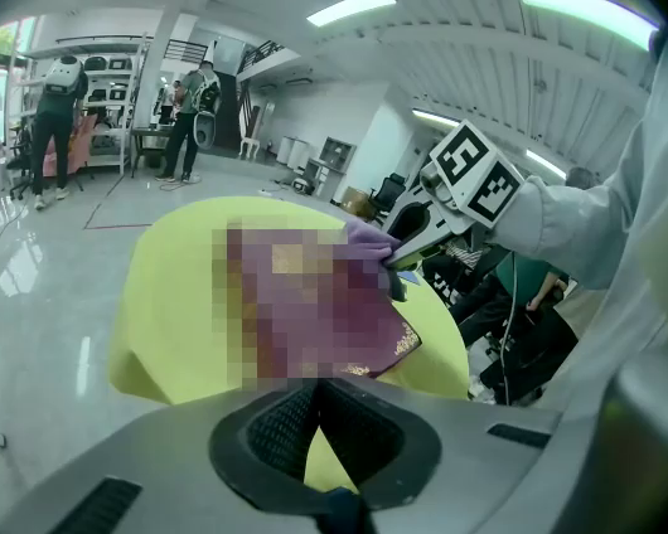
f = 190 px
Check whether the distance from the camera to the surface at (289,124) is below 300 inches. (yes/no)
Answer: yes
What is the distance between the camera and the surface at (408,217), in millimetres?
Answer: 260 millimetres
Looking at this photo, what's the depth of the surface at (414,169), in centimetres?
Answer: 503.5 centimetres
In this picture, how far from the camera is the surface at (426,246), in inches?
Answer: 8.6 inches
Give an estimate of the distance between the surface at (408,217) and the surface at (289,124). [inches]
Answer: 228.8 inches
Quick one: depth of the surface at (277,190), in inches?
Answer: 144.5 inches
